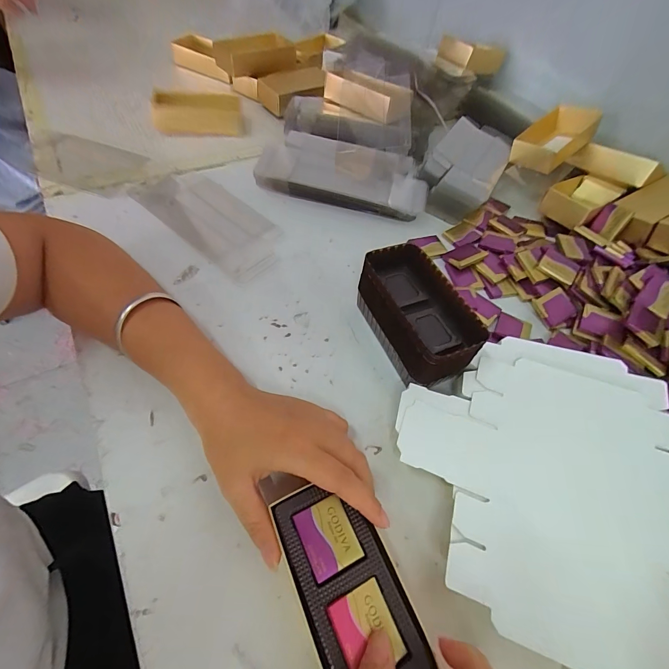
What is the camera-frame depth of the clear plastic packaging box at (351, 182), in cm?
42.4
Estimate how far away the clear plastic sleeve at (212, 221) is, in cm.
39.9
